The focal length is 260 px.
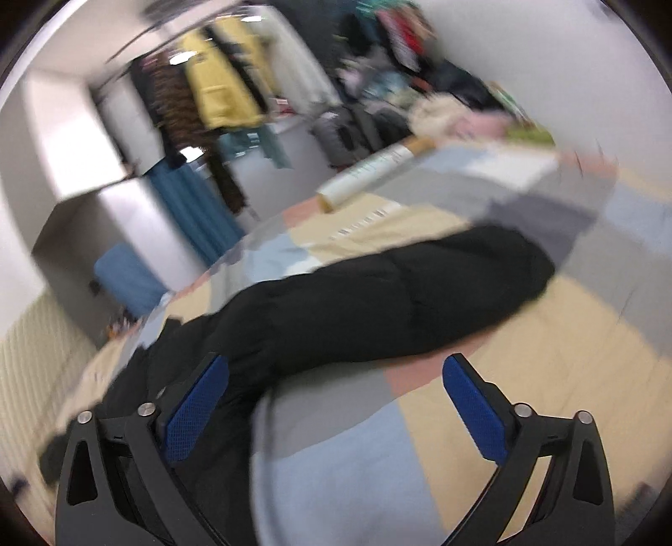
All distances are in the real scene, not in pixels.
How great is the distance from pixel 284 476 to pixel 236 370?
0.124m

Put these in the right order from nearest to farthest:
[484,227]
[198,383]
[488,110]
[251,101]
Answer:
[198,383], [484,227], [251,101], [488,110]

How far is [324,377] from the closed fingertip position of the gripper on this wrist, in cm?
16.0

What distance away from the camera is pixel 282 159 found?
58.28 inches

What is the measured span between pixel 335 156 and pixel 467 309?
6.248 feet

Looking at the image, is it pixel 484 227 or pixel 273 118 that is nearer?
pixel 484 227

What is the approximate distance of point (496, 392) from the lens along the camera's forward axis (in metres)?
0.073

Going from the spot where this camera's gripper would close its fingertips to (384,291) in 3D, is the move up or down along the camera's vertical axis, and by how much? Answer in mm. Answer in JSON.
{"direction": "up", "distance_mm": 26}

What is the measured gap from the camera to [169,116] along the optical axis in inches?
30.81

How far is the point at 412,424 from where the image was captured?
0.187 m

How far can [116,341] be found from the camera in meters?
0.820

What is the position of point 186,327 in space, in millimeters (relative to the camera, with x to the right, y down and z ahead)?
(-283, 92, 435)

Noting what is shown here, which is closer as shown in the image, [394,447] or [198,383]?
[198,383]

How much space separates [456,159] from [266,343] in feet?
2.047

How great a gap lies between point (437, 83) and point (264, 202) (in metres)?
1.620

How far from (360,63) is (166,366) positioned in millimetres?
1962

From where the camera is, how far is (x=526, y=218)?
1.001 ft

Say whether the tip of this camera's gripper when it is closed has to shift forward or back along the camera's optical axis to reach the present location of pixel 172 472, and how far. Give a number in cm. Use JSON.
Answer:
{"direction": "back", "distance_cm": 8.6}

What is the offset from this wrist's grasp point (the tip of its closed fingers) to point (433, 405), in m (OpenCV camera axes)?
(0.085, 0.071, 0.063)

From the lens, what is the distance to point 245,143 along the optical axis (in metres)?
1.491

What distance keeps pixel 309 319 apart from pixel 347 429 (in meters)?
0.113

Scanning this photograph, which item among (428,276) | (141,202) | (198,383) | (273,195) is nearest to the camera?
(198,383)

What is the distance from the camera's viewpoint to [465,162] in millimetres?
530

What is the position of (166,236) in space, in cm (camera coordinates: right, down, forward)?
(-119.3, -31.1, 155.3)

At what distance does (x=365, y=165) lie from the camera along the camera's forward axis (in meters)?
0.671

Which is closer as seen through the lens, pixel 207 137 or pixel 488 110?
pixel 207 137

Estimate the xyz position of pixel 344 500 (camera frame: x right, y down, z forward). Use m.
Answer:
(0.009, 0.179, 0.154)
